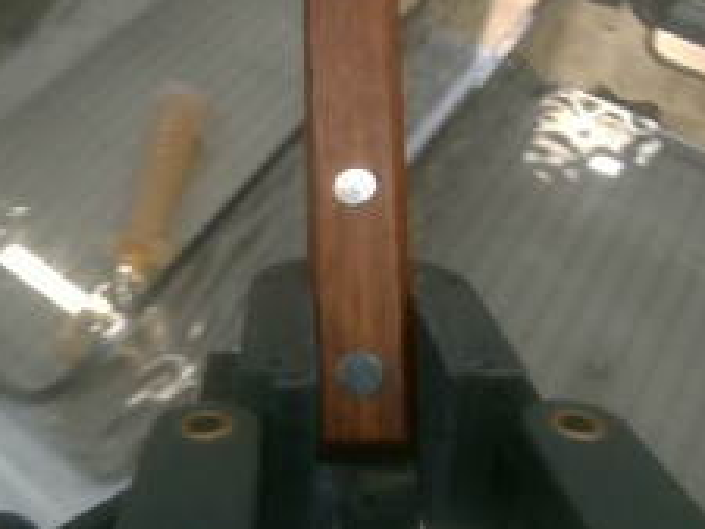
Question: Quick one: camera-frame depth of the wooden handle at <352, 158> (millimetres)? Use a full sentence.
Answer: Along the camera's viewing axis, the wooden handle at <352, 158> is 93mm out.

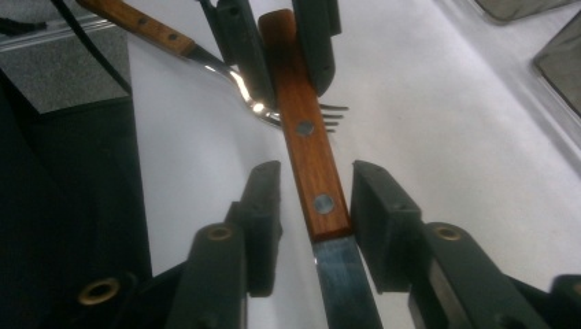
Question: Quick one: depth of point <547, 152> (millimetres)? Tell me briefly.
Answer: Along the camera's viewing axis, point <547, 152> is 161mm out.

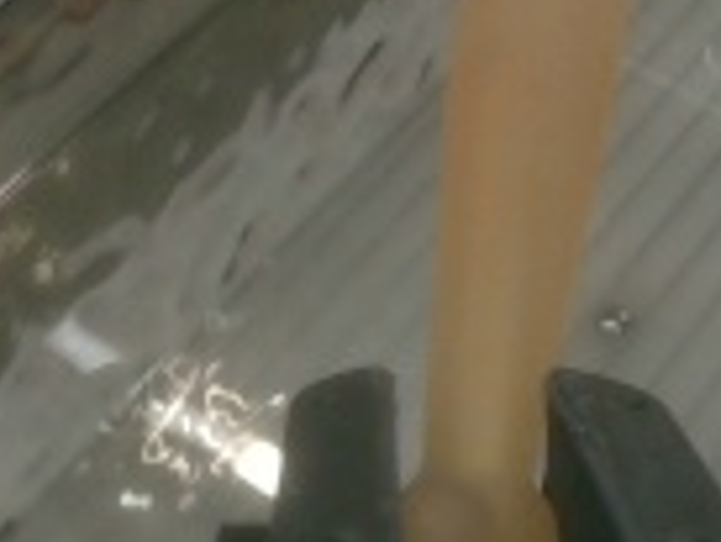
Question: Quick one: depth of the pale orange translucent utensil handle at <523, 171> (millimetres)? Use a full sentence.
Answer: Along the camera's viewing axis, the pale orange translucent utensil handle at <523, 171> is 90mm out.

